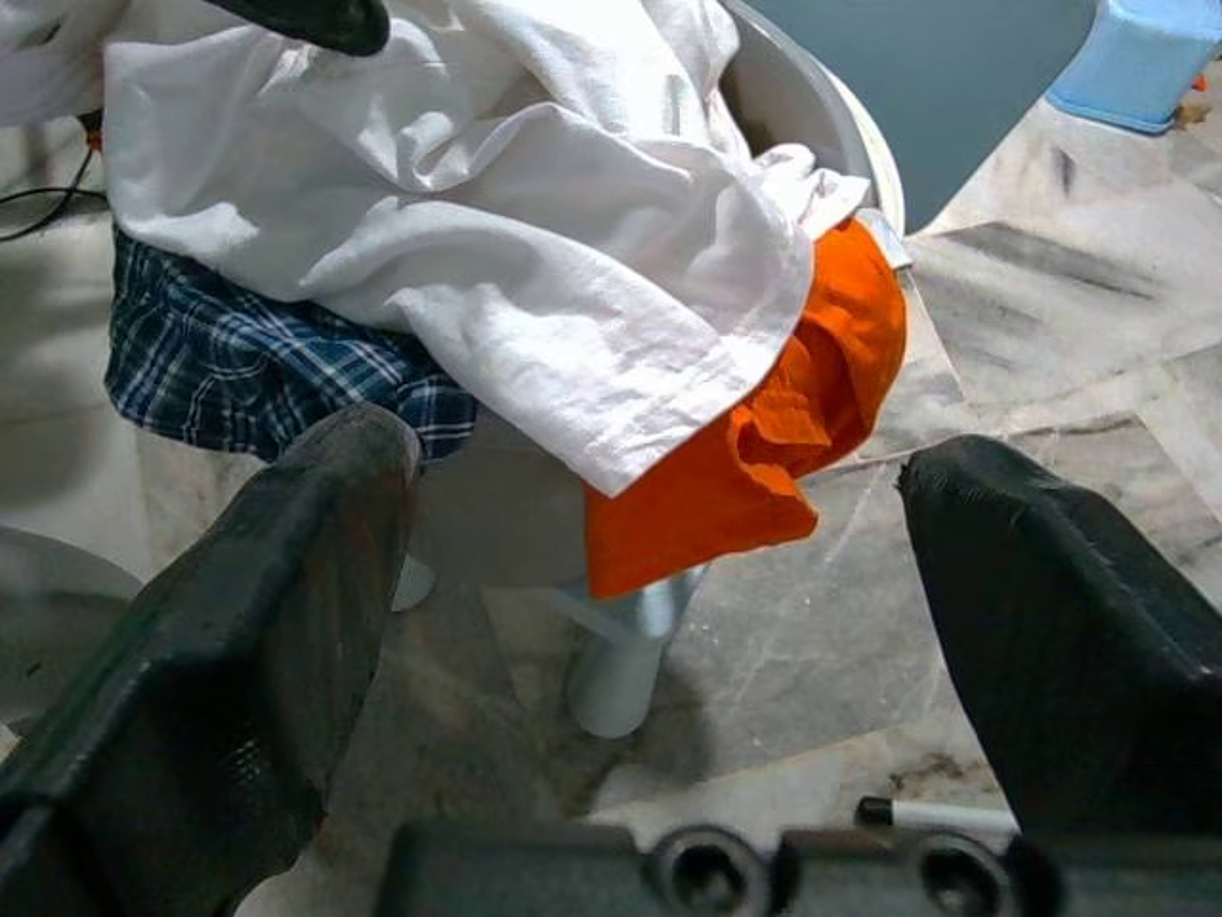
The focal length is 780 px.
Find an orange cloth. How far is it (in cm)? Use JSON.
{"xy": [762, 449], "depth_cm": 28.5}
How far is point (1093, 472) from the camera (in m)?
1.021
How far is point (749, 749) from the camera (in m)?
0.783
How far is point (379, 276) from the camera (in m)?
0.261
